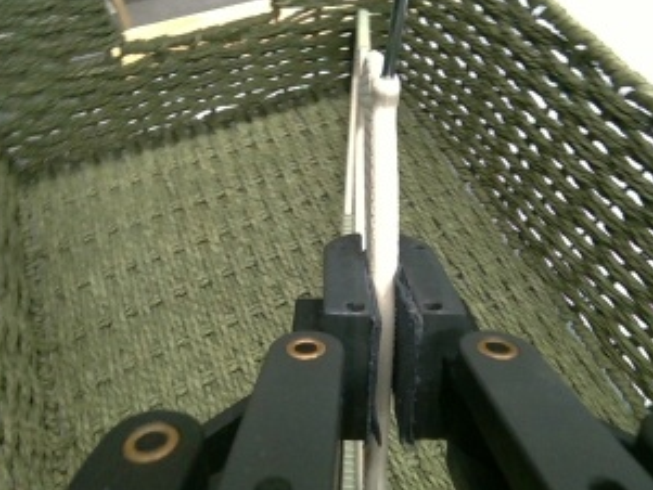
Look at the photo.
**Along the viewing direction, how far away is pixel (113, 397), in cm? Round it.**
Somewhere near 22 cm.

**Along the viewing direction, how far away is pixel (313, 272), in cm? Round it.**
Somewhere near 25 cm.

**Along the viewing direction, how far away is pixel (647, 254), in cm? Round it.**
Somewhere near 19 cm.

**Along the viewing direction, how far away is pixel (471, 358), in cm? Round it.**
Somewhere near 7 cm.

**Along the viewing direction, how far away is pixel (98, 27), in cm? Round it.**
Somewhere near 23 cm.

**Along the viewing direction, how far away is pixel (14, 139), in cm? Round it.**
Somewhere near 26 cm.

